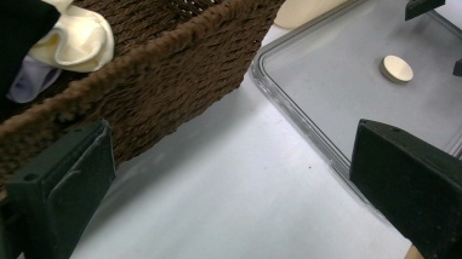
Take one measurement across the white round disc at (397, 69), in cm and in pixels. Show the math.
Physical size ≈ 3.5 cm
Opposite edges: (382, 62), (411, 76)
Apparent size = √((411 - 382)² + (76 - 62)²) = 32 px
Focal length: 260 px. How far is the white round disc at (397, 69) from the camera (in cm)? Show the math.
Distance = focal length × physical size / apparent size = 260 × 3.5 / 32 = 28.4 cm
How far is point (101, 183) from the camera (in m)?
0.083
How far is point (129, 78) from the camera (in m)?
0.110
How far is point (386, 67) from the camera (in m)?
0.285
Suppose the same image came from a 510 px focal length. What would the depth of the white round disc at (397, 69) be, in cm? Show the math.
Distance = focal length × physical size / apparent size = 510 × 3.5 / 32 = 55.8 cm
